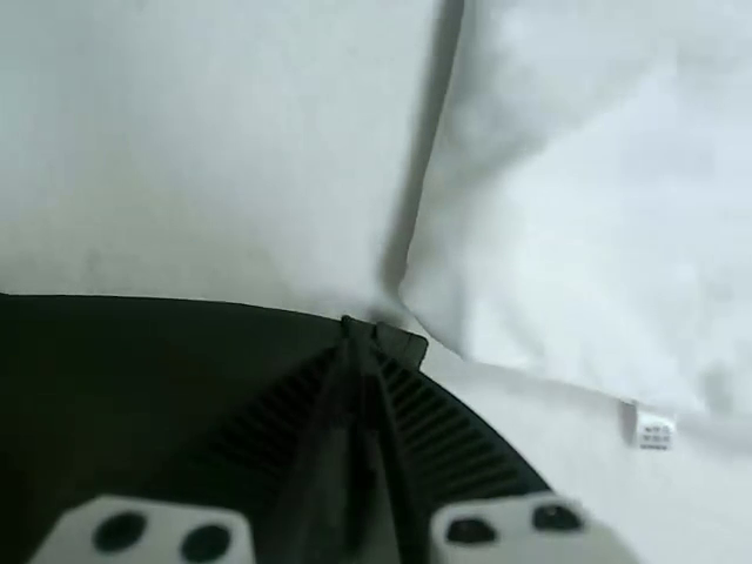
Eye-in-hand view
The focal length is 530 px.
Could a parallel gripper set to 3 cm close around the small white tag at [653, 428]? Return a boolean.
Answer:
True
